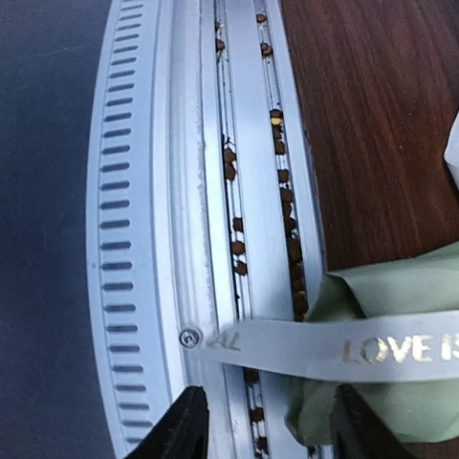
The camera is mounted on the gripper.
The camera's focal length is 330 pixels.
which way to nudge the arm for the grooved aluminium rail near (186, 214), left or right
Going by the photo, left.

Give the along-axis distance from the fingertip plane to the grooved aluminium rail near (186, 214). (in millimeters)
Close to 95 mm.

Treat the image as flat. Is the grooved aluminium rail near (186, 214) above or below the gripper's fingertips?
The grooved aluminium rail near (186, 214) appears above the gripper's fingertips in the image.

